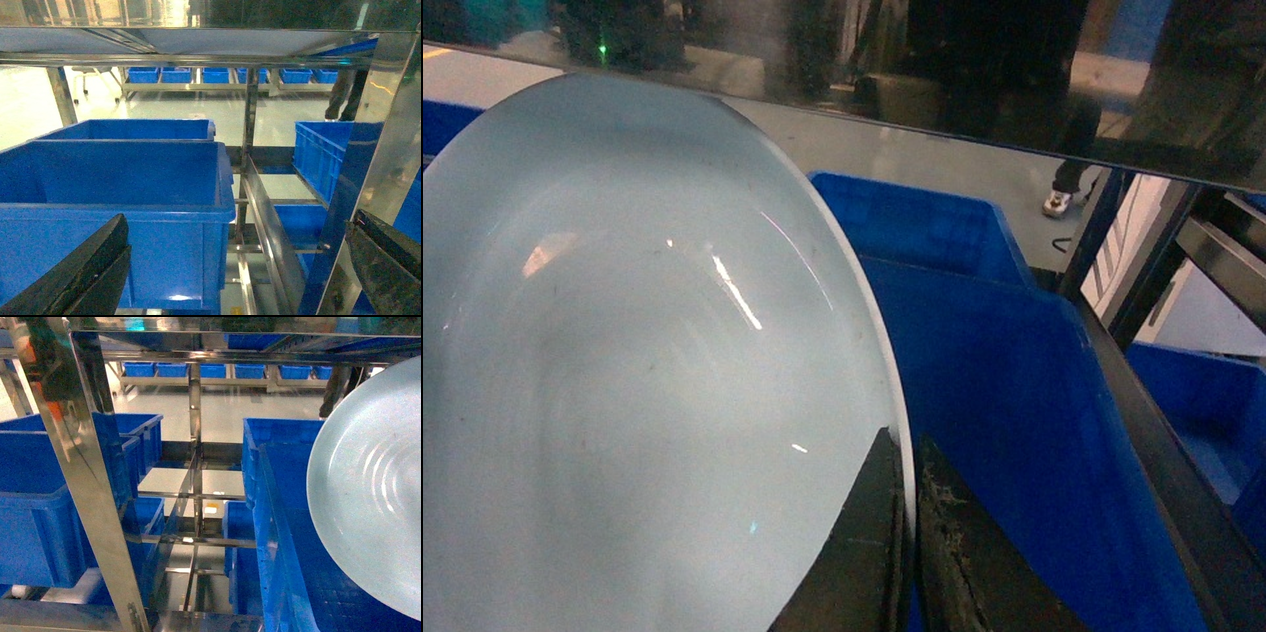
Q1. Find the depth of the spot at pixel (58, 237). Use cm.
A1. around 34.0 cm

Q2. Between the steel post at (389, 144) and the spot at pixel (266, 199), how much farther out is the latter (cm)?
A2. around 46.1 cm

Q3. Is the spot at pixel (401, 43) farther from the camera than the spot at pixel (368, 104)? Reply YES or NO.
A3. NO

Q4. what is distance between the spot at pixel (384, 265) and the spot at pixel (87, 287)
Use cm.
A4. around 8.7 cm

Q5. Judging from the image, how far is the spot at pixel (266, 199) from the steel post at (389, 144) (cm)?
A5. around 47.5 cm

Q6. Less than 10 cm between the lens and the spot at pixel (384, 265)? Reply YES or NO.
A6. YES

Q7. Which is more close to camera, the spot at pixel (87, 287) or the spot at pixel (253, 176)?
A7. the spot at pixel (87, 287)

